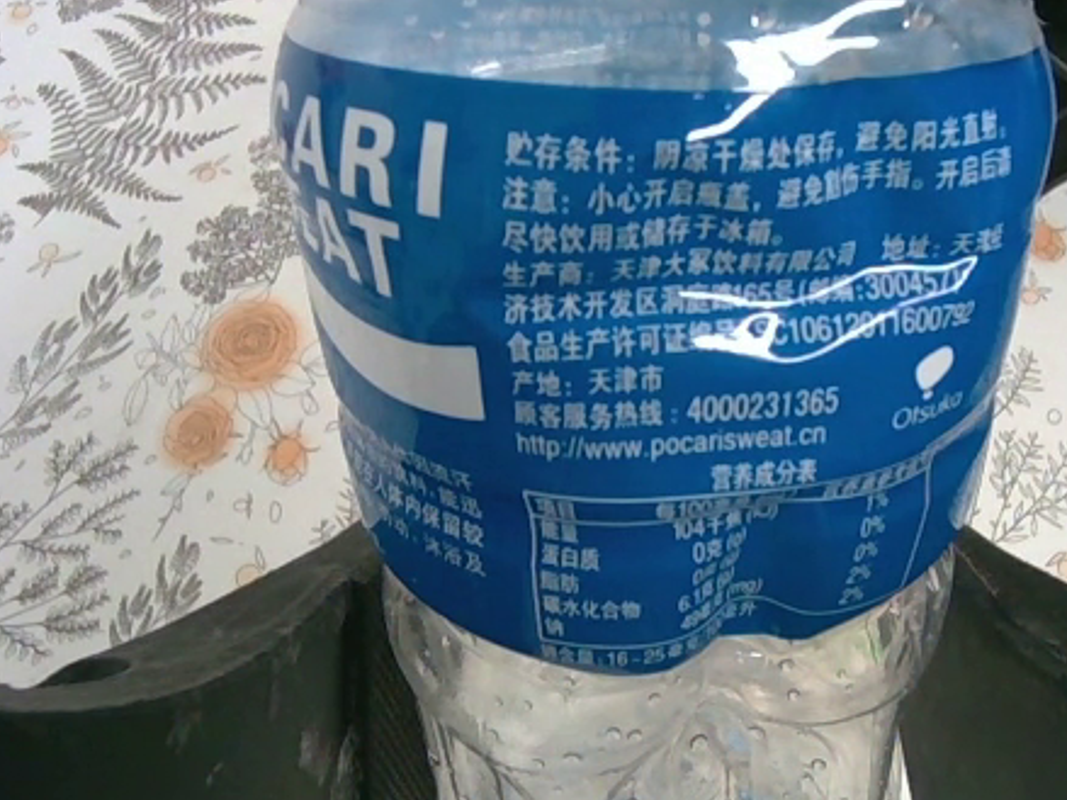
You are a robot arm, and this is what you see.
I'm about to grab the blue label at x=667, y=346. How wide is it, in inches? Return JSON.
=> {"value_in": 2}
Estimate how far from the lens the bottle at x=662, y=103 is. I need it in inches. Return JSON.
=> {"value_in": 2}
